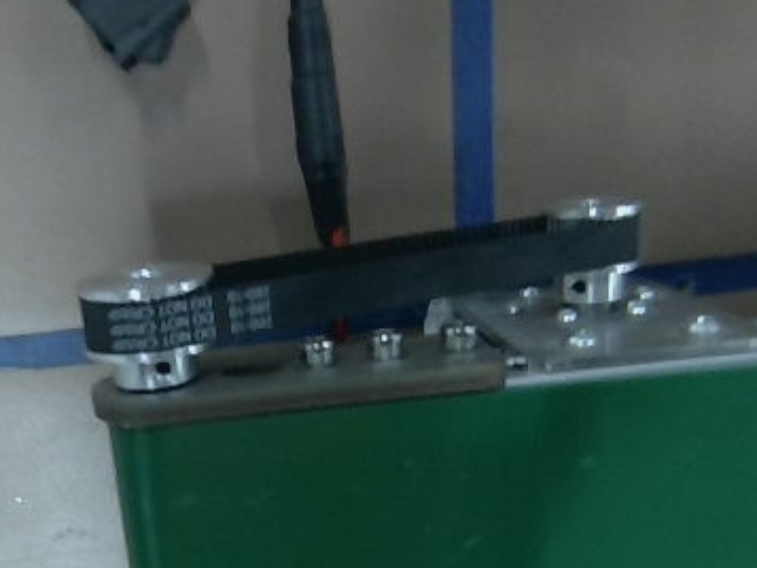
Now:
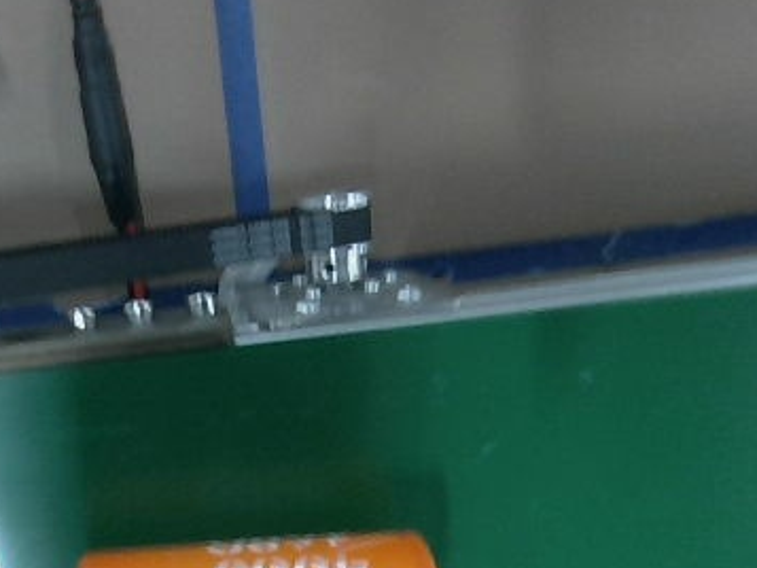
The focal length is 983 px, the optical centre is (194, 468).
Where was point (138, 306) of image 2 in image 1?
[386, 337]
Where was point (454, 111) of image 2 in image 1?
[716, 105]
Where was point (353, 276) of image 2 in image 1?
[612, 297]
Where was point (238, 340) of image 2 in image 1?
[509, 382]
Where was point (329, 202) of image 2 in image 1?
[594, 212]
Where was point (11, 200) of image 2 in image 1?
[199, 200]
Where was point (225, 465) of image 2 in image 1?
[476, 524]
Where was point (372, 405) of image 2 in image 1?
[655, 460]
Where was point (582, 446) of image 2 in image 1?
out of view
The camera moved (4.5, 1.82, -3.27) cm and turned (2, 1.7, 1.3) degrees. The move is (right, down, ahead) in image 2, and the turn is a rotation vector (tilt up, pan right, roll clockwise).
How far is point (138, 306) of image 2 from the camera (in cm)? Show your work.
Same point in image 1: (386, 337)
Lens distortion: small
Corrected for the turn = (386, 337) rotated by (-2, -1.7, -1.3) degrees = (353, 368)
Disparity in x = 353 − 138 = 215 px
Pixels from centre = 353 − 194 = 159 px
Depth = (focal length × move right − pixels from centre × move ahead) ÷ disparity = (983 × 4.5 − 159 × (-3.27)) ÷ 215 = (4423.5 − (-519.93)) ÷ 215 = 4943.43 ÷ 215 = 23.0 cm
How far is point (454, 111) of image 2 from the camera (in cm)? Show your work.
Same point in image 1: (716, 105)
Lens distortion: small
Corrected for the turn = (716, 105) rotated by (-2, -1.7, -1.3) degrees = (665, 138)
Disparity in x = 665 − 454 = 211 px
Pixels from centre = 665 − 194 = 471 px
Depth = (focal length × move right − pixels from centre × move ahead) ÷ disparity = (983 × 4.5 − 471 × (-3.27)) ÷ 211 = (4423.5 − (-1540.17)) ÷ 211 = 5963.67 ÷ 211 = 28.3 cm
